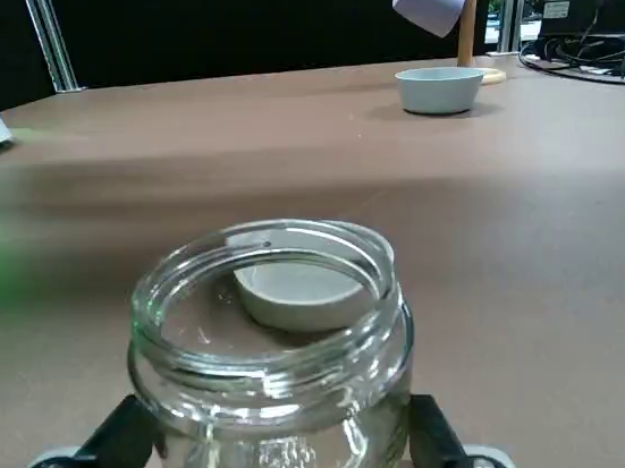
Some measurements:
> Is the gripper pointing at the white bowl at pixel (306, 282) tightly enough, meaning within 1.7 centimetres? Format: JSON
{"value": false}
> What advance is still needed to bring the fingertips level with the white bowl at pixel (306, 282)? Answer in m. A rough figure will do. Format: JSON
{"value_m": 0.04}
